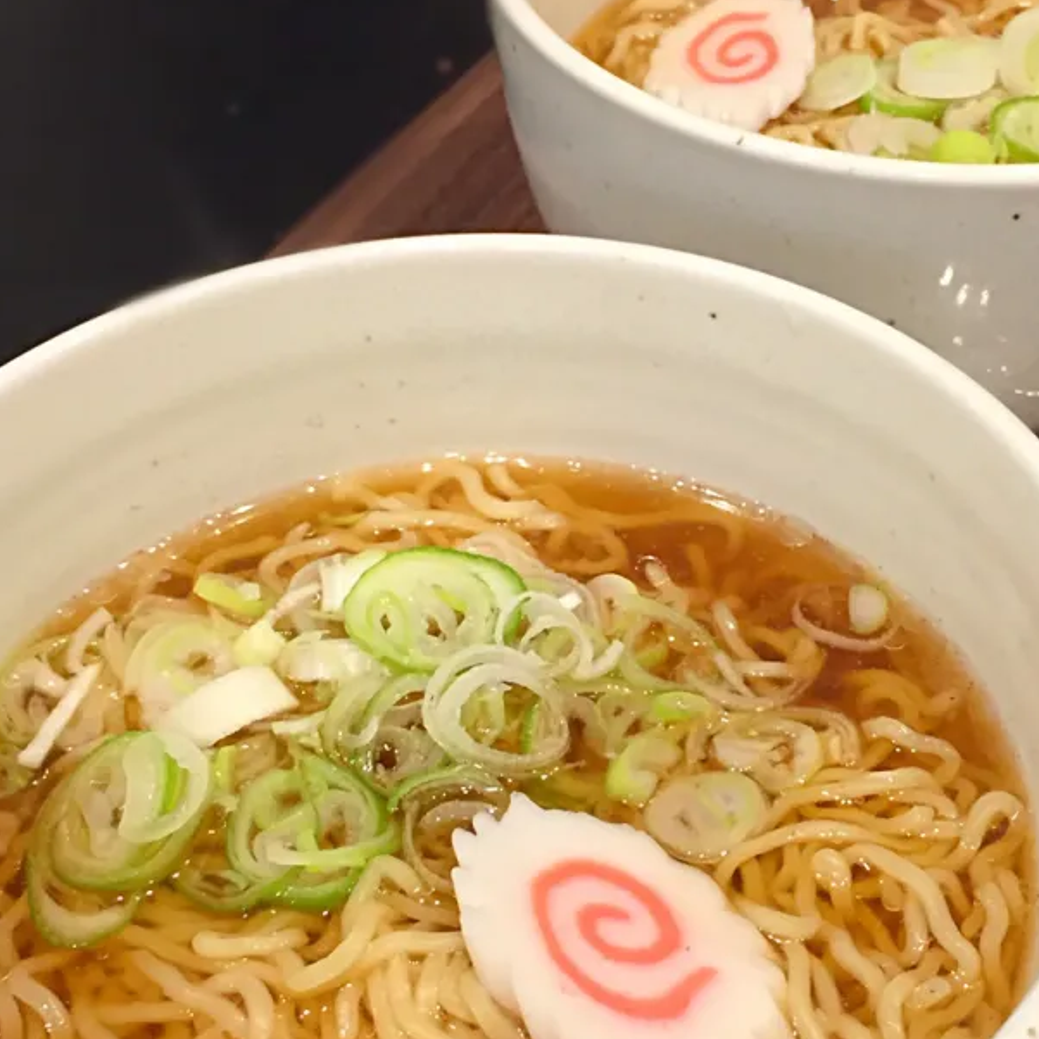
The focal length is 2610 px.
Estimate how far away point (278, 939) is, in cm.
30.1
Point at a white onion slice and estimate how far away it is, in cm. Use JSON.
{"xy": [230, 705], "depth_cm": 31.9}
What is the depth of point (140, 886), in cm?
30.5
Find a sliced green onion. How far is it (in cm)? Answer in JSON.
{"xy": [428, 604], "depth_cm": 32.8}
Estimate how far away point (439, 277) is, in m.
0.326
